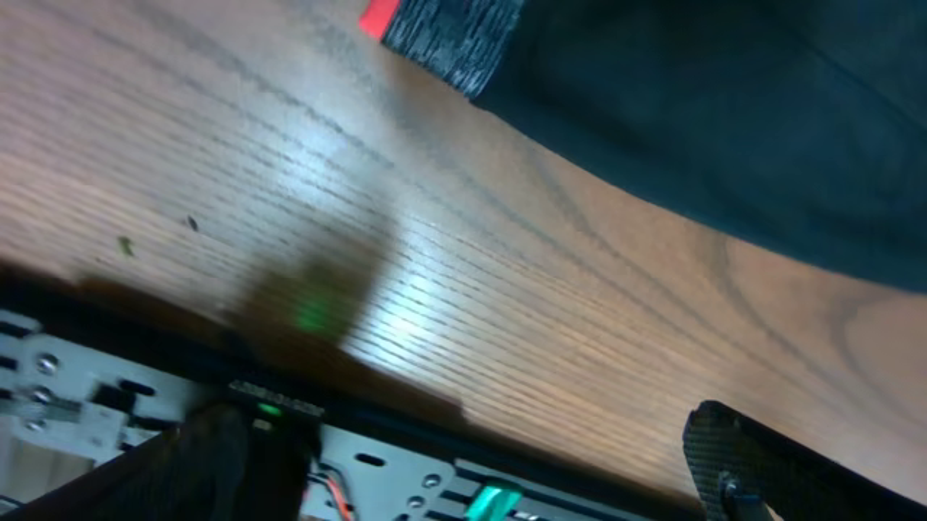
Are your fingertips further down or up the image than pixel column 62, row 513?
up
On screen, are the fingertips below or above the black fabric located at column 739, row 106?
below
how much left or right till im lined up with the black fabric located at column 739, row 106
right 11.0 centimeters
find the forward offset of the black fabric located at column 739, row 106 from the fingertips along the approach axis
12.5 centimeters
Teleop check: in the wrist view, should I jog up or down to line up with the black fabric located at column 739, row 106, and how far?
up 4.6 centimeters
